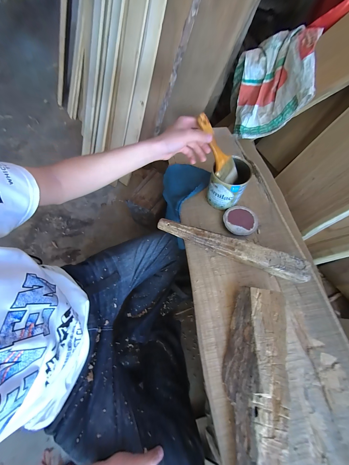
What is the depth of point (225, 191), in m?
0.430
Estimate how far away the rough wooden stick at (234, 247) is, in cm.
43.1
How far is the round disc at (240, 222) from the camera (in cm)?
48.2
